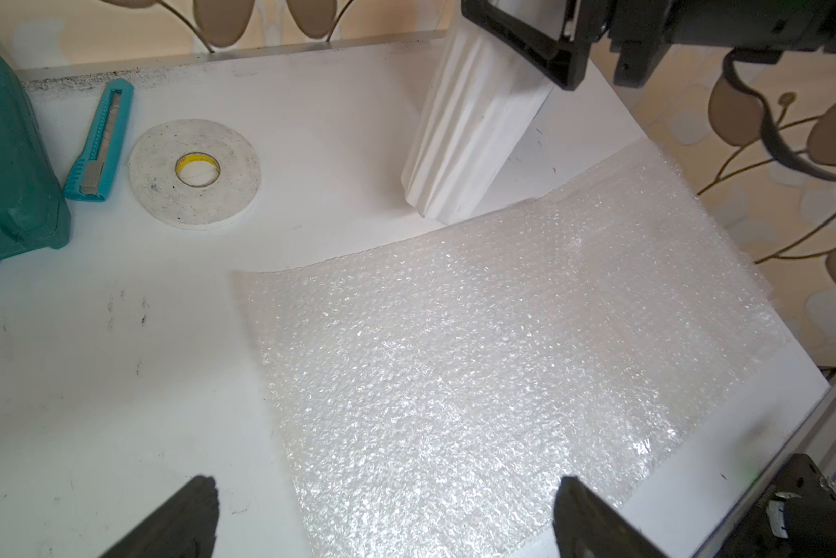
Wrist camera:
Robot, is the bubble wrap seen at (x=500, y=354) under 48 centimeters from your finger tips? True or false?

True.

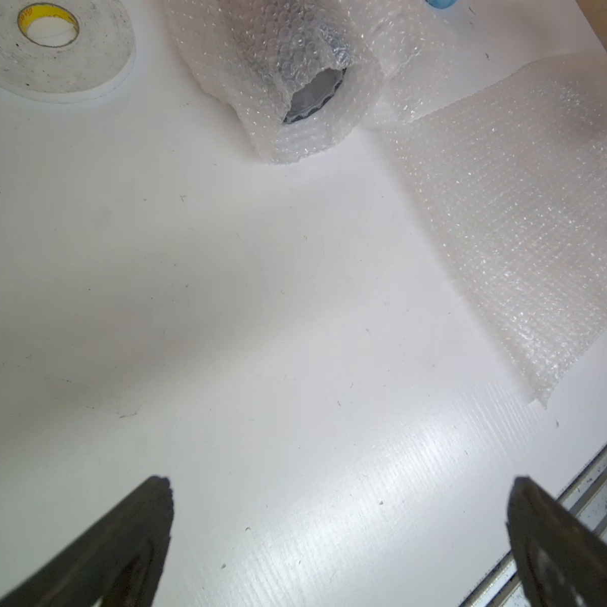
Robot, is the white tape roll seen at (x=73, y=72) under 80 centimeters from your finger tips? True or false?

True.

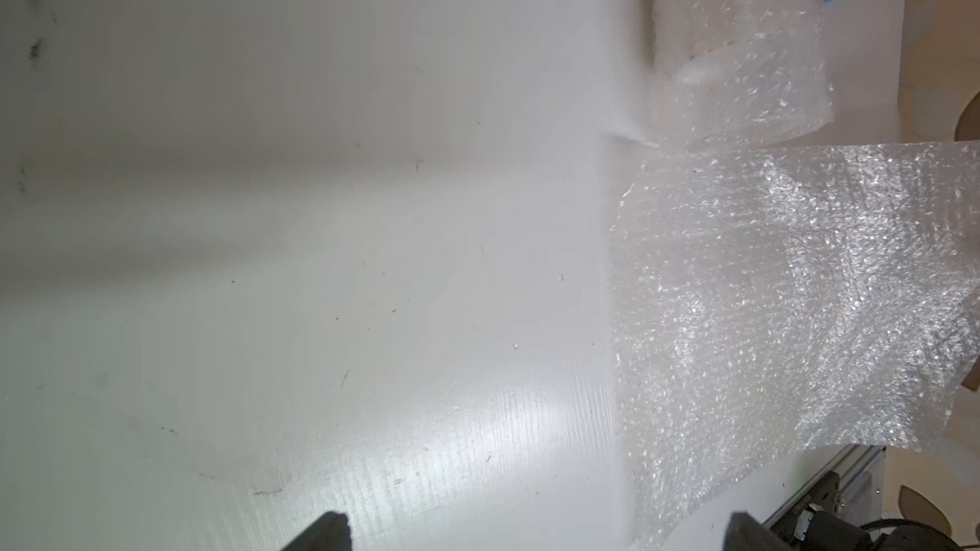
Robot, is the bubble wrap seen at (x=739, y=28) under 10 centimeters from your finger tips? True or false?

False.

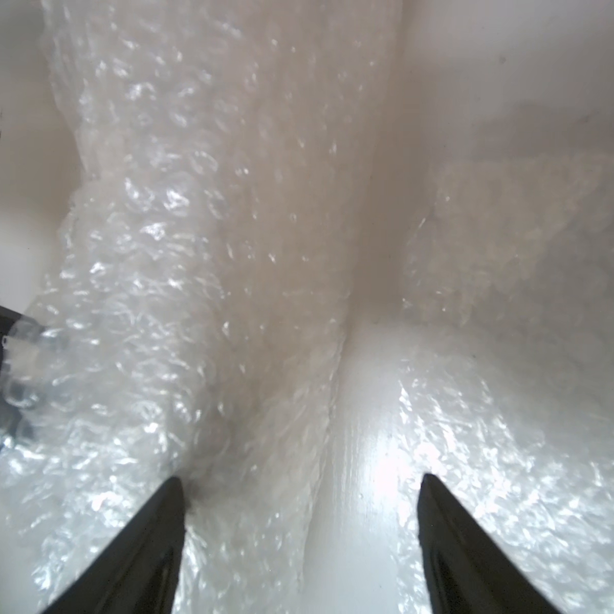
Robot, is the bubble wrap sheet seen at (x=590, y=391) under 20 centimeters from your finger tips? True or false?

True.

